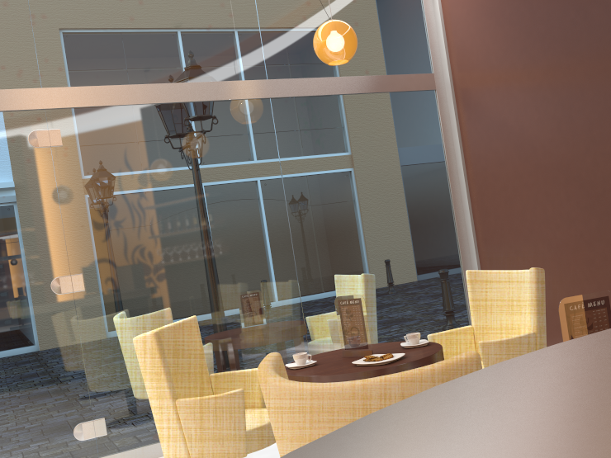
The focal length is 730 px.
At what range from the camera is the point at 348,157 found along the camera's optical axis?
5.96 meters

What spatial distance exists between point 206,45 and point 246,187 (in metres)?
1.10

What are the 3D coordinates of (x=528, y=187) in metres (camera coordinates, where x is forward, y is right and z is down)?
(5.60, 1.72, -0.32)

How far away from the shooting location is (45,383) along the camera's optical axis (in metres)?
4.94

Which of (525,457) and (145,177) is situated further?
(145,177)

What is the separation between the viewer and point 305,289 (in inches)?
225

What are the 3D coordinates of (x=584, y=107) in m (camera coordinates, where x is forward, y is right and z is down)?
(4.96, 1.91, -0.83)

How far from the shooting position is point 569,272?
5.29 meters

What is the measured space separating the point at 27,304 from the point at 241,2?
107 inches

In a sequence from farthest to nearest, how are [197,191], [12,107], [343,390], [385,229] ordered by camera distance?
[385,229]
[197,191]
[12,107]
[343,390]

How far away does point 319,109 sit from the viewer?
19.4ft

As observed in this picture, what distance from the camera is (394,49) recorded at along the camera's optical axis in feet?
20.4

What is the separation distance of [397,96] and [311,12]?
38.9 inches

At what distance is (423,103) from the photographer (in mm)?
6292

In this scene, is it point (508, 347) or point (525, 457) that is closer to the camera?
point (525, 457)

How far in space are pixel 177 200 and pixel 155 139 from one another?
18.4 inches

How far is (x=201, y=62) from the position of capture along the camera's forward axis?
5.55m

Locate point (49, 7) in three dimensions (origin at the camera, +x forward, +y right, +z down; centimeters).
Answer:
(516, -175, -152)

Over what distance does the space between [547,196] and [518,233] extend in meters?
0.47

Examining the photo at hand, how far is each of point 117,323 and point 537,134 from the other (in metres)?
3.34

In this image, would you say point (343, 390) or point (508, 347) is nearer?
point (343, 390)

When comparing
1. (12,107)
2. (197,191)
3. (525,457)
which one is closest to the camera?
(525,457)

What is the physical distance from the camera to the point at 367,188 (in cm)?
600
